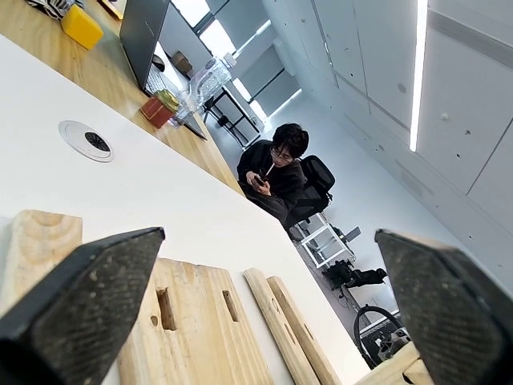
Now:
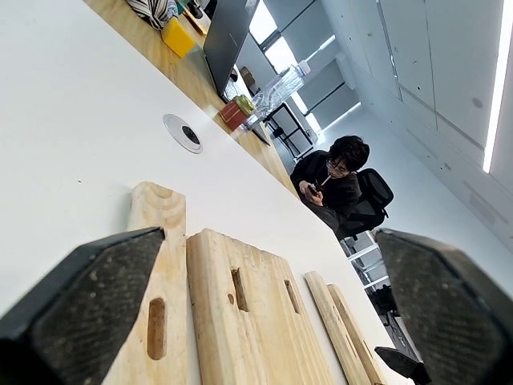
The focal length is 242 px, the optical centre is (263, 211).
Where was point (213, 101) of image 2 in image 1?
[133, 96]
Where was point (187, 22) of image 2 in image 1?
[98, 6]
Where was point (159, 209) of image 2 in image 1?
[43, 240]
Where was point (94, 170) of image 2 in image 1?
out of view
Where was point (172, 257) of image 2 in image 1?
hidden
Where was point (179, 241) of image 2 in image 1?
hidden
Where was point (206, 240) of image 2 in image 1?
hidden
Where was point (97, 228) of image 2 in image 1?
out of view
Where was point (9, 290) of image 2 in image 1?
out of view
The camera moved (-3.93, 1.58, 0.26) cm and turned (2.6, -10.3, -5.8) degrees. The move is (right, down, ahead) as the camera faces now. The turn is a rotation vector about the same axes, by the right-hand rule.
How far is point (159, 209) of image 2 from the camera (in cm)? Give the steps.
In image 1: (43, 240)
Lens distortion: small
With the camera's turn undone = (43, 240) rotated by (-2.6, 10.3, 5.8) degrees = (109, 229)
Disparity in x = 109 − 159 = -50 px
Pixels from centre = 109 − 263 = -154 px
Depth = (focal length × move right − pixels from centre × move ahead) ÷ disparity = (242 × (-3.93) − (-154) × 0.26) ÷ (-50) = (-951.06 − (-40.04)) ÷ (-50) = -911.02 ÷ (-50) = 18.2 cm
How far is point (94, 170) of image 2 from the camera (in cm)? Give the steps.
In image 1: out of view, so can't triangulate
Estimated depth ≈ 18.1 cm
